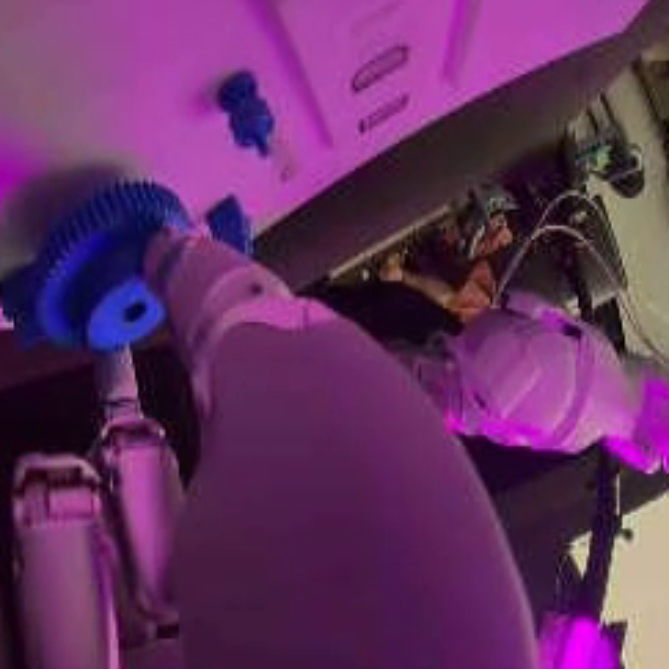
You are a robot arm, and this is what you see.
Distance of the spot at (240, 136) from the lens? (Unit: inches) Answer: 4.3 in.
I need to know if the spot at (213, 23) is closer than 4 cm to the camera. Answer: No.
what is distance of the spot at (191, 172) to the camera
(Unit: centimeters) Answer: 13.6 cm.
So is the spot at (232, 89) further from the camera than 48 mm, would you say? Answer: Yes.
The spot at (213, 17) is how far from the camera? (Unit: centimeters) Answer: 7.8 cm.
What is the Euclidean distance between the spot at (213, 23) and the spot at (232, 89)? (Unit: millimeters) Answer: 26 mm.
